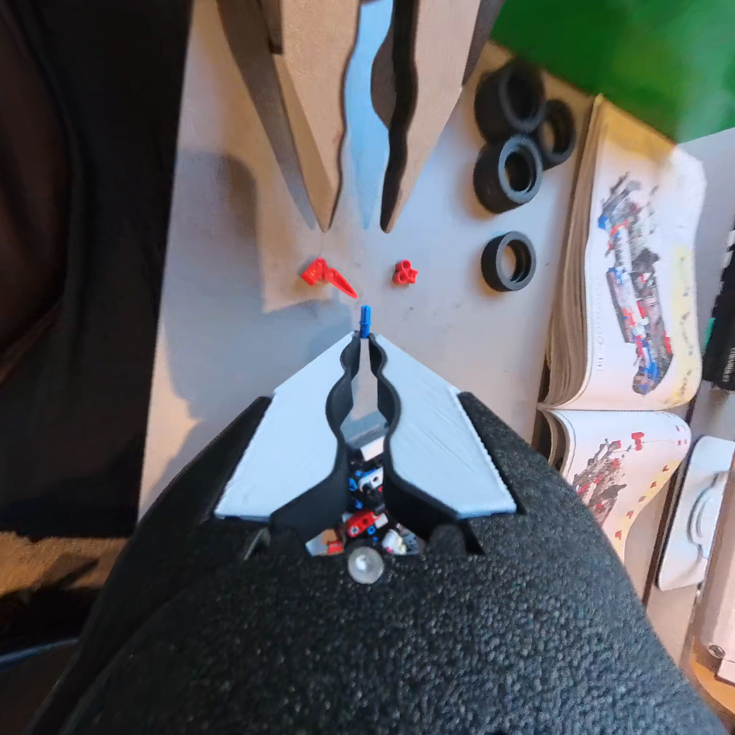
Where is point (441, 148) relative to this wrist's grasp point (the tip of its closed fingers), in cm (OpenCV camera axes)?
(5.0, -13.3, 5.4)

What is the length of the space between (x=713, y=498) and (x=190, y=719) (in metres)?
0.681

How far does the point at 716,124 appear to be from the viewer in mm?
274

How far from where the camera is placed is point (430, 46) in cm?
11.3

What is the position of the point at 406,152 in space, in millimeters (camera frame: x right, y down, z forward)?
(17, -93, 134)

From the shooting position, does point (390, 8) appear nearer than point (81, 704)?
No

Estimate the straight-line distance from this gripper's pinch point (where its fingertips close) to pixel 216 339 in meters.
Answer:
0.083

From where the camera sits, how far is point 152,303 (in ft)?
0.747

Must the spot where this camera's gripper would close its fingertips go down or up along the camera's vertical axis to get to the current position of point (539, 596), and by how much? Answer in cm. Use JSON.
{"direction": "down", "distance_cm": 5.0}

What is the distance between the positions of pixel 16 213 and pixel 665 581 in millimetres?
762

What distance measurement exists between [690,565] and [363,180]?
686 mm

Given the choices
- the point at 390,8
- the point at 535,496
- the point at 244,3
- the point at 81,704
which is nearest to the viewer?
the point at 81,704

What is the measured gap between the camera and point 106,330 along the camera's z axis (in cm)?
21.3

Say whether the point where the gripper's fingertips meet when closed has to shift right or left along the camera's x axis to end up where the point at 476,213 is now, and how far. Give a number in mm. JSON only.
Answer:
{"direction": "right", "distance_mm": 80}

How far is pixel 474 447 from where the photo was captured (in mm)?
79

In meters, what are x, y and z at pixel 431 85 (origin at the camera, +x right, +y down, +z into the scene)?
(0.025, -0.111, 0.121)

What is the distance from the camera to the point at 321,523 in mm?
71

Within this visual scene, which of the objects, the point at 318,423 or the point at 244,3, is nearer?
the point at 318,423

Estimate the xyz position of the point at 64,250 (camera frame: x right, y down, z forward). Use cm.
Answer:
(-19.2, -7.4, 19.5)

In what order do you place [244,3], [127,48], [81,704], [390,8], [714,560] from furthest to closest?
[714,560], [127,48], [390,8], [244,3], [81,704]

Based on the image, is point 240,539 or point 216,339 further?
point 216,339

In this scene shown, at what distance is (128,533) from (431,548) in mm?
304

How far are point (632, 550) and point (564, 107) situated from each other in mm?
491

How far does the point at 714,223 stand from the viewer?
14.28 inches

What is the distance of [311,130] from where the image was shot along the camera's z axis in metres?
0.117

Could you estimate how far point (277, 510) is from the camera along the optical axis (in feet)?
0.209

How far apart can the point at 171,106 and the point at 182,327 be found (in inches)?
7.50
